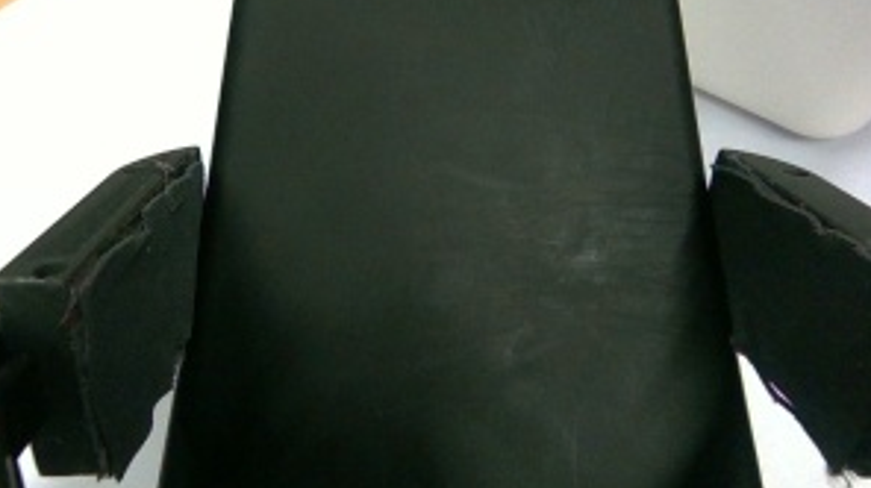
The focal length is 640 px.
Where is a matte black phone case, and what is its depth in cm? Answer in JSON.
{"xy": [460, 360], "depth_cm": 7.9}
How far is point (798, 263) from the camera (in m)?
0.072
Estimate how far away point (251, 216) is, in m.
0.085
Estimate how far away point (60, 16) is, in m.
0.315
